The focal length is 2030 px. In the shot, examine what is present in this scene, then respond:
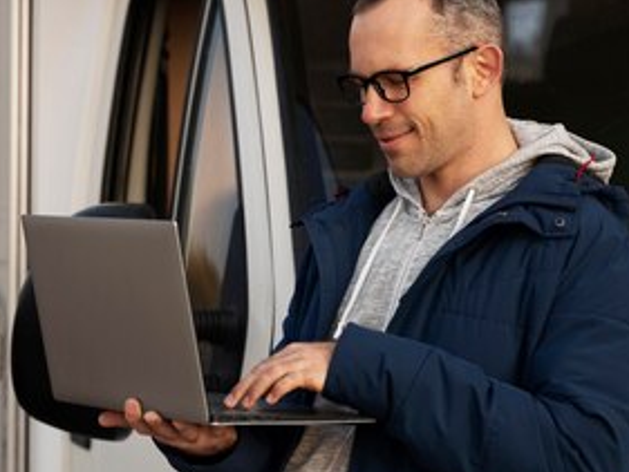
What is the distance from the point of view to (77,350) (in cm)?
273

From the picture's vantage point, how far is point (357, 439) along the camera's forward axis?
256 cm

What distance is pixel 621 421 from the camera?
2398 mm

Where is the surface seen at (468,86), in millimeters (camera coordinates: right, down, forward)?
(197, -191, 2613)

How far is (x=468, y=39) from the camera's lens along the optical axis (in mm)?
2602

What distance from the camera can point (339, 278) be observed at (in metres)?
2.74

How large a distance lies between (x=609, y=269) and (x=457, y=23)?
14.6 inches

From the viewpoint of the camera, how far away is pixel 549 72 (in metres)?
3.76

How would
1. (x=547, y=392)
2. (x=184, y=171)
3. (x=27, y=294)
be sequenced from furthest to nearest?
(x=184, y=171)
(x=27, y=294)
(x=547, y=392)

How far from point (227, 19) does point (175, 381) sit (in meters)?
1.29

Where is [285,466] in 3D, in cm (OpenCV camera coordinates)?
(-4, 30, 267)

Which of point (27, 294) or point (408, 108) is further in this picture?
point (27, 294)

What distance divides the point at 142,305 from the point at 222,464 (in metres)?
0.27

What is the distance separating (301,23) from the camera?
141 inches

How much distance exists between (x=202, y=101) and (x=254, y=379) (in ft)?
4.68

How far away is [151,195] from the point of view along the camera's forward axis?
164 inches

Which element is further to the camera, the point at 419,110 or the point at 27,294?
the point at 27,294

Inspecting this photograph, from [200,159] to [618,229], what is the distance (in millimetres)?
1391

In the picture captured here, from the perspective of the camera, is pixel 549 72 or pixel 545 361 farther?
pixel 549 72

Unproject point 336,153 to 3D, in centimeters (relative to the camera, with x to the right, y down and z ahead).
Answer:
(4, -14, 348)

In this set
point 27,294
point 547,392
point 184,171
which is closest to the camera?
point 547,392

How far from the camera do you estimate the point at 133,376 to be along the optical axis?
2.60m

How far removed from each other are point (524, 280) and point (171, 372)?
451 mm
